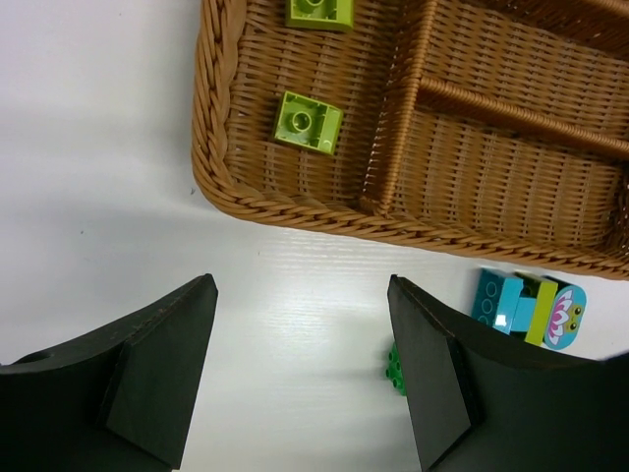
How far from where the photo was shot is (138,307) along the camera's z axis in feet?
0.943

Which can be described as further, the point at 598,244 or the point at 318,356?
the point at 598,244

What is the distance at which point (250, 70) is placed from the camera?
0.870ft

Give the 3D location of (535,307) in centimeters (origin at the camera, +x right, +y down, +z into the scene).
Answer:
(19.2, 6.3, 33.8)

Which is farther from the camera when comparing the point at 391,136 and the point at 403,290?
the point at 391,136

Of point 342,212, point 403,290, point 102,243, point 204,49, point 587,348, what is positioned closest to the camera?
point 403,290

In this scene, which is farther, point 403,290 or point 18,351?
point 18,351

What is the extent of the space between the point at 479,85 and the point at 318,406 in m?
0.305

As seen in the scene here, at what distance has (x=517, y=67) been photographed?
31.4 centimetres

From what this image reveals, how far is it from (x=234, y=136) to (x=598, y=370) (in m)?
0.261

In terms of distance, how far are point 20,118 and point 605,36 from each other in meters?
0.434

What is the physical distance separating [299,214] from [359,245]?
3.59 inches

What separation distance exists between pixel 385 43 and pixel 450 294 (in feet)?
0.717

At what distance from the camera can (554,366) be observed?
6.2cm

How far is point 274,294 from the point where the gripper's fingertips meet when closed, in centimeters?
16.6

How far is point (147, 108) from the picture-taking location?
0.262 meters

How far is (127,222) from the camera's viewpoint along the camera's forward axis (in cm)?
27.3

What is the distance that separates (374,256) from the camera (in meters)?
0.325

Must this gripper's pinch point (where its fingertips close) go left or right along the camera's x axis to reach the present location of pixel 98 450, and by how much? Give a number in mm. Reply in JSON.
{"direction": "left", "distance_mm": 34}

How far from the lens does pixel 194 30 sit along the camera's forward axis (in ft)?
0.849

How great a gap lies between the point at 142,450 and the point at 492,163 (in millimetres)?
326

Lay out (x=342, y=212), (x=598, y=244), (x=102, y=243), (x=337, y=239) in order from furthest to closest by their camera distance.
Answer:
(x=598, y=244) > (x=337, y=239) > (x=102, y=243) > (x=342, y=212)

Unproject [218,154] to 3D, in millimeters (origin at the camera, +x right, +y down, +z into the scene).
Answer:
(-59, -48, 227)

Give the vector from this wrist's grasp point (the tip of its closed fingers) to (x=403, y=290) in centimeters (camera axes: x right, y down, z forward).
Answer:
(3.5, 0.0, -2.1)

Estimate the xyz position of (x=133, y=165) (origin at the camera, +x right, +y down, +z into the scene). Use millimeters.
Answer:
(-129, -49, 267)

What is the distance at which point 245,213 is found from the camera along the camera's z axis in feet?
0.762

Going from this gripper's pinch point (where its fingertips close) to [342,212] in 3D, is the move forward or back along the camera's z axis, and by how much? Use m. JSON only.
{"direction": "forward", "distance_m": 0.102}
